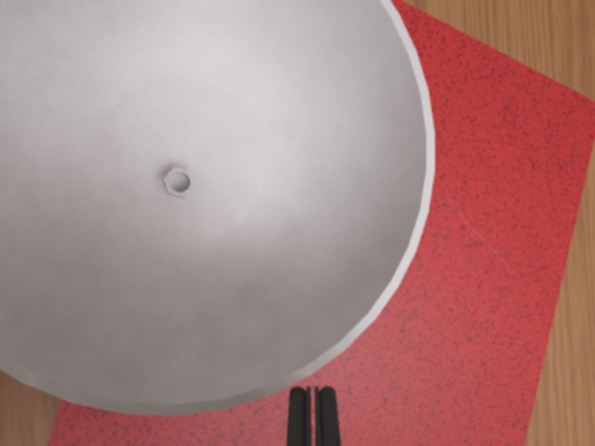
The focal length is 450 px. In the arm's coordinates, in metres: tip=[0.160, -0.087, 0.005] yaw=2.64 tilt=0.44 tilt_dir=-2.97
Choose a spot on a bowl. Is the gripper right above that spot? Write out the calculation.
Bowl: at (259, 216)
Spot straight below the gripper: (272, 368)
Error right in the image ≈ -0.005 m
Error up in the image ≈ 0.059 m
Image right, in the arm's axes = (cos(yaw), sin(yaw)) = (cos(2.64), sin(2.64)) = (-0.877, 0.481)
Image up, in the arm's axes = (-sin(yaw), cos(yaw)) = (-0.481, -0.877)
Move = error right × image right + error up × image up = -0.005 × (-0.877, 0.481) + 0.059 × (-0.481, -0.877) = (-0.024, -0.054) m
New position = tip + move = (0.160, -0.087) + (-0.024, -0.054) = (0.136, -0.141) m
Distance to move = √((-0.024)² + (-0.054)²) = 0.059 m
Lined up (within 0.02 m)? 0.059 ≥ 0.02, so no
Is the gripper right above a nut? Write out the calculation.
Nut: at (186, 174)
Spot straight below the gripper: (272, 368)
Error right in the image ≈ -0.031 m
Error up in the image ≈ 0.074 m
Image right, in the arm's axes = (cos(yaw), sin(yaw)) = (cos(2.64), sin(2.64)) = (-0.877, 0.481)
Image up, in the arm's axes = (-sin(yaw), cos(yaw)) = (-0.481, -0.877)
Move = error right × image right + error up × image up = -0.031 × (-0.877, 0.481) + 0.074 × (-0.481, -0.877) = (-0.008, -0.080) m
New position = tip + move = (0.160, -0.087) + (-0.008, -0.080) = (0.152, -0.167) m
Distance to move = √((-0.008)² + (-0.080)²) = 0.080 m
Lined up (within 0.02 m)? 0.080 ≥ 0.02, so no
